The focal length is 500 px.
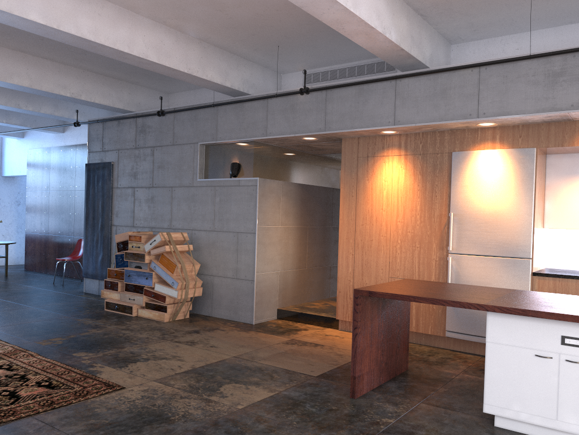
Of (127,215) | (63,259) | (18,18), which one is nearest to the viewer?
(18,18)

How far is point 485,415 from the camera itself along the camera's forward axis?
4.10 m

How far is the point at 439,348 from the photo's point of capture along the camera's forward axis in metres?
6.26

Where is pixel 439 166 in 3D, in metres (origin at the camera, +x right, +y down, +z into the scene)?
(1.61, -0.78, 6.26)

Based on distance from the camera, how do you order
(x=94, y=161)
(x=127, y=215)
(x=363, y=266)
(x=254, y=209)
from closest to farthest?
(x=363, y=266)
(x=254, y=209)
(x=127, y=215)
(x=94, y=161)

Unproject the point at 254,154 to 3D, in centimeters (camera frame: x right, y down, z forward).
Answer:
(-85, -110, 750)

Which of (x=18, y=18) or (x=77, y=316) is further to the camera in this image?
(x=77, y=316)

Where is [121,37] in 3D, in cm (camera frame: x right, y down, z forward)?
(-223, -224, 588)

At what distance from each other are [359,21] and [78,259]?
9486mm

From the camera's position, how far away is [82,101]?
28.2ft

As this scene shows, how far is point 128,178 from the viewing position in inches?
356

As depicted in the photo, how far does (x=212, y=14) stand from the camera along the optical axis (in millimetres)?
5988

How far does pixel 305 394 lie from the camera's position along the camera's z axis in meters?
4.46

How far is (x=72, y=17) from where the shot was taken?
5.38m

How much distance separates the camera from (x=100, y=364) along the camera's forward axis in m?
5.15

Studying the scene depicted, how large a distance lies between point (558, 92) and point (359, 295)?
294 centimetres

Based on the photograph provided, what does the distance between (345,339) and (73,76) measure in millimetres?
6205

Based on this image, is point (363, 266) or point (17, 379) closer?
point (17, 379)

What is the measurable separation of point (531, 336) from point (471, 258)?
235 centimetres

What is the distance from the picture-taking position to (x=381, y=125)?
20.3 feet

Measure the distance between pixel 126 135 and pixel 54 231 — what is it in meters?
4.74

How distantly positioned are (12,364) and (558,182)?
249 inches

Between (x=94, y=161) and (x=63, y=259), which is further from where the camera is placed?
(x=63, y=259)
